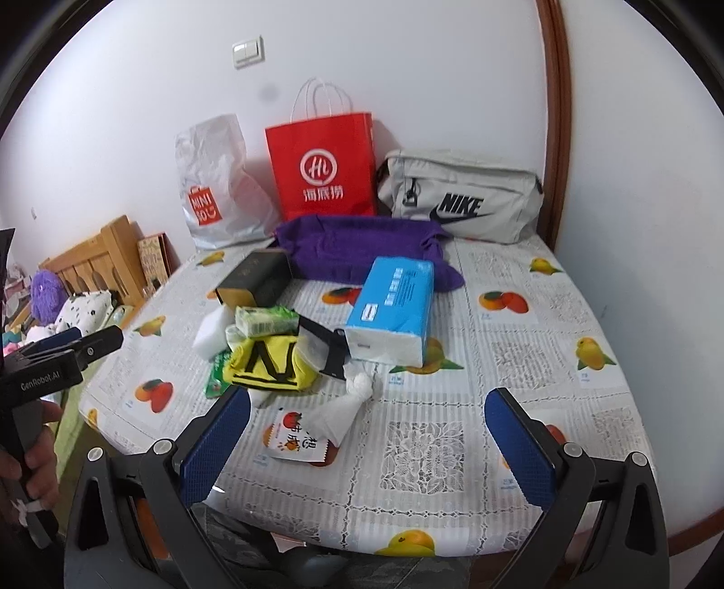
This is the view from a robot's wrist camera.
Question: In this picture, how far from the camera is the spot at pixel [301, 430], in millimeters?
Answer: around 263 millimeters

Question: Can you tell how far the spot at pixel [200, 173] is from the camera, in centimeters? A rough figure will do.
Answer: around 49 centimeters

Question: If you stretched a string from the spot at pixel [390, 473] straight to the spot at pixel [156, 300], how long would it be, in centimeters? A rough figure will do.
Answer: around 59 centimeters

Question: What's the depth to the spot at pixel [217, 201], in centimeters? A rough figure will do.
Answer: around 53 centimeters

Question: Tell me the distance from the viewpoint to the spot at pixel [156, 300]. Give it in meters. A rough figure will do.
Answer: around 0.49 meters

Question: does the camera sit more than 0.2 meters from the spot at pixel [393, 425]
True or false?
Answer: true

